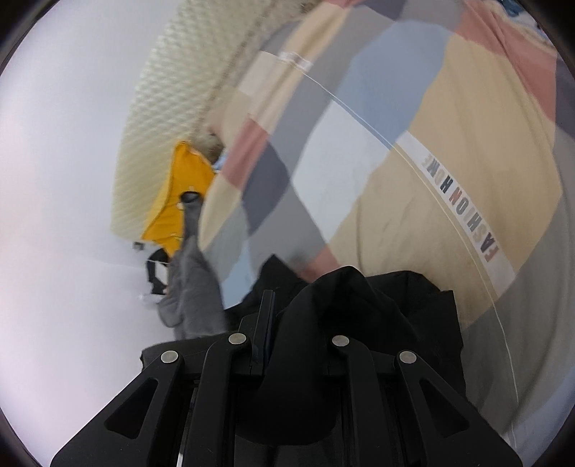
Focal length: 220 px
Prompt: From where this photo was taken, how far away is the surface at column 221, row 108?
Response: The camera is 29.0 in from the surface at column 221, row 108.

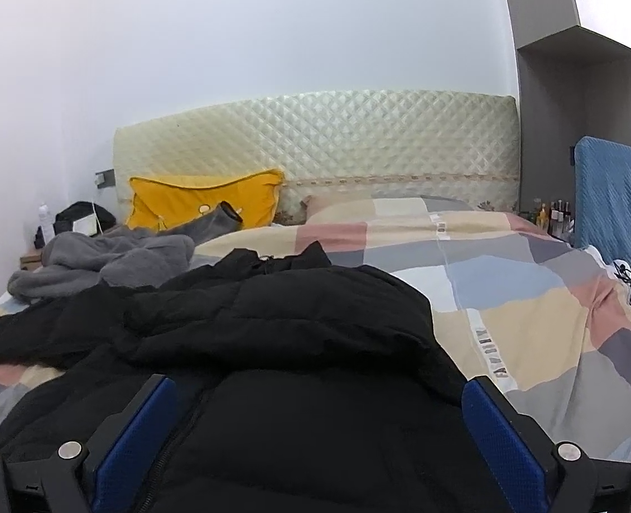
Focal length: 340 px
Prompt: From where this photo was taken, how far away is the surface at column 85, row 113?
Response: The camera is 54.0 in from the surface at column 85, row 113.

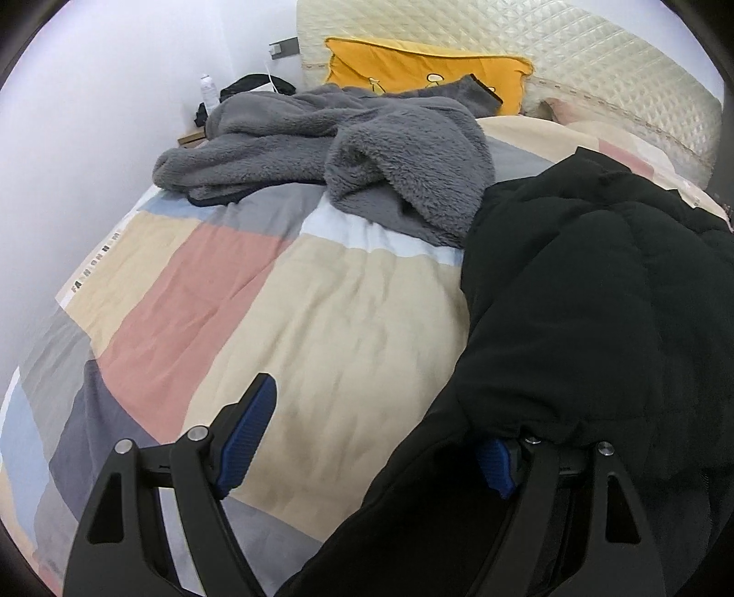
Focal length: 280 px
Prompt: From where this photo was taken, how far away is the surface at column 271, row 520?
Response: The camera is 4.7 in from the surface at column 271, row 520.

